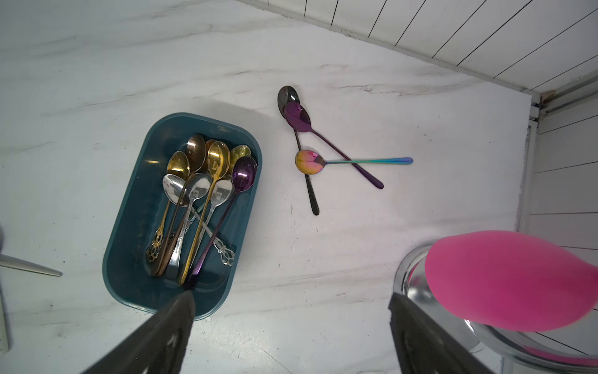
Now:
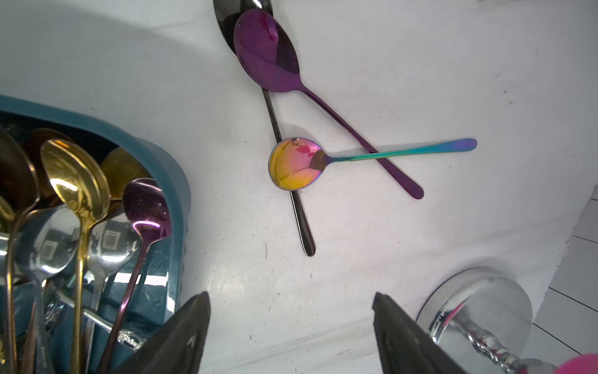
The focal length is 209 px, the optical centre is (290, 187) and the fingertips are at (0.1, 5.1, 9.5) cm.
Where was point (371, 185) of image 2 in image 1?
[351, 179]
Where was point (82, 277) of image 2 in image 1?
[206, 205]
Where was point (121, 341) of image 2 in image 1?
[214, 243]
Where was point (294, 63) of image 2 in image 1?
[308, 120]
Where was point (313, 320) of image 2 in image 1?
[319, 262]
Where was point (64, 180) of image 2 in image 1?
[215, 153]
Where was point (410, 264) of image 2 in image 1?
[383, 233]
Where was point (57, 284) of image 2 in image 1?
[195, 208]
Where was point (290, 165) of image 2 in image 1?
[304, 159]
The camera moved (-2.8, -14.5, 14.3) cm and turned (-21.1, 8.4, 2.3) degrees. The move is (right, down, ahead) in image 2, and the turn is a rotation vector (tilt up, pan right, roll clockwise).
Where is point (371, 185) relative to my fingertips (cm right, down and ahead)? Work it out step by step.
In image 1: (351, 179)
Lens distortion: small
Without the rotation = (351, 179) rotated by (21.1, -8.4, -2.3) degrees = (320, 97)
Shift in y = 97 − 185 = -88 px
Pixels from centre = 97 − 187 = -90 px
Depth = (focal length × move down − pixels from centre × move ahead) ÷ shift = (209 × (-14.5) − (-90) × 14.3) ÷ (-88) = (-3030.5 − (-1287)) ÷ (-88) = -1743.5 ÷ (-88) = 19.8 cm
Right of the camera = (x − centre x) × depth ÷ focal length = (371 − 290) × 19.8 ÷ 209 = 7.7 cm
Down from the camera = (y − centre y) × depth ÷ focal length = (185 − 187) × 19.8 ÷ 209 = -0.2 cm
Offset = (right, down, depth) − fingertips = (7.7, -0.2, 19.8) − (0.1, 5.1, 9.5) = (7.6, -5.3, 10.3) cm
Would closing now pinch that exact spot? no
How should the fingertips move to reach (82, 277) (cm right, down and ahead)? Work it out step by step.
In image 1: (206, 205)
Lens distortion: small
Without the rotation = (206, 205) rotated by (21.1, -8.4, -2.3) degrees = (163, 129)
Shift in y = 129 − 277 = -148 px
Pixels from centre = 129 − 187 = -58 px
Depth = (focal length × move down − pixels from centre × move ahead) ÷ shift = (209 × (-14.5) − (-58) × 14.3) ÷ (-148) = (-3030.5 − (-829.4)) ÷ (-148) = -2201.1 ÷ (-148) = 14.9 cm
Right of the camera ≈ -14.9 cm
Down from the camera ≈ 6.1 cm
Offset = (right, down, depth) − fingertips = (-14.9, 6.1, 14.9) − (0.1, 5.1, 9.5) = (-15.0, 1.0, 5.4) cm
Would closing now pinch that exact spot? no
